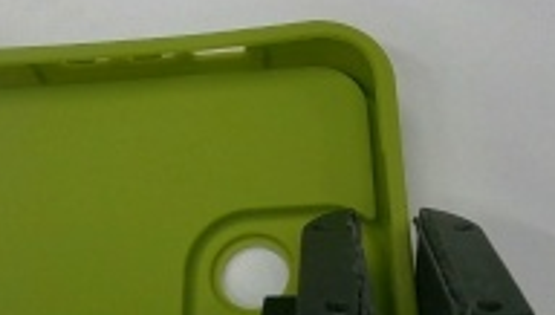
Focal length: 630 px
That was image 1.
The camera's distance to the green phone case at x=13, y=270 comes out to 0.119 metres.
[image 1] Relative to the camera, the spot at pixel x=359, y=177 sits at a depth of 0.106 metres.
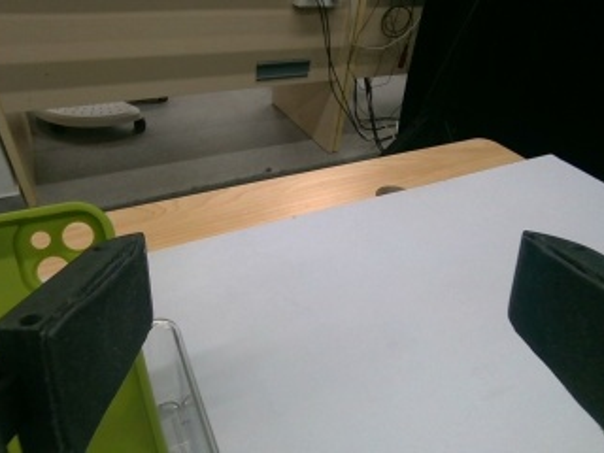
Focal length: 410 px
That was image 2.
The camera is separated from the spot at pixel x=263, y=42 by 1.371 metres.
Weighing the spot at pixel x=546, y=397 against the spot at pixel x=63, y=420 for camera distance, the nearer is the spot at pixel x=63, y=420.
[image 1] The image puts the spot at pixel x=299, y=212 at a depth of 0.117 metres.
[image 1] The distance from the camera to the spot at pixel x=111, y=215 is 0.122 metres.
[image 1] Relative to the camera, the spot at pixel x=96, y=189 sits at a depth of 0.125 metres.
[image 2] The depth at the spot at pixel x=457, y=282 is 0.351 metres.
